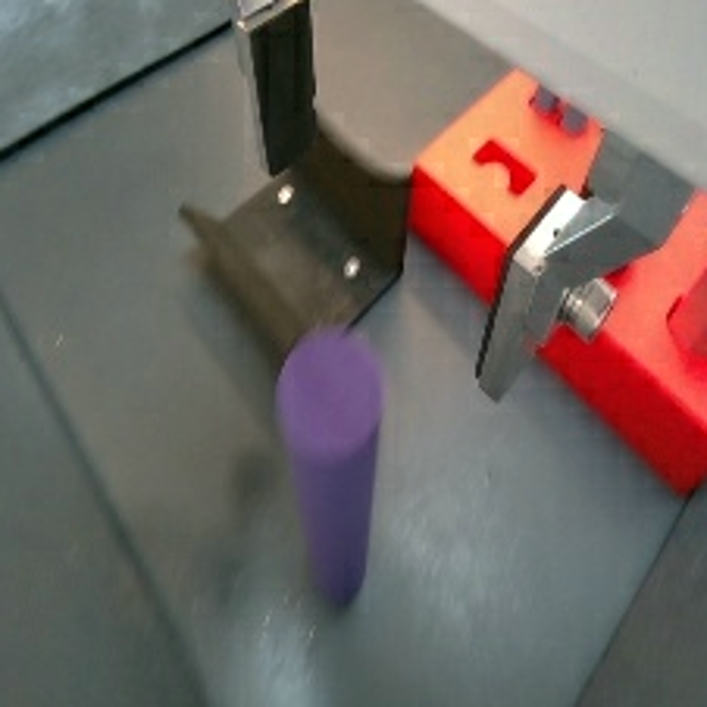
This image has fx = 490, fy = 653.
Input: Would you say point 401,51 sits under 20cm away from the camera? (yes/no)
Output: No.
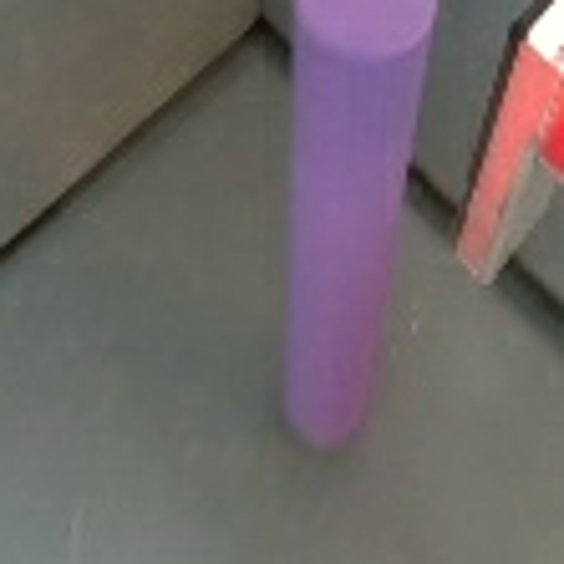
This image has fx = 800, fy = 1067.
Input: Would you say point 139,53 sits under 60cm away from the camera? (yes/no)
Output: Yes.
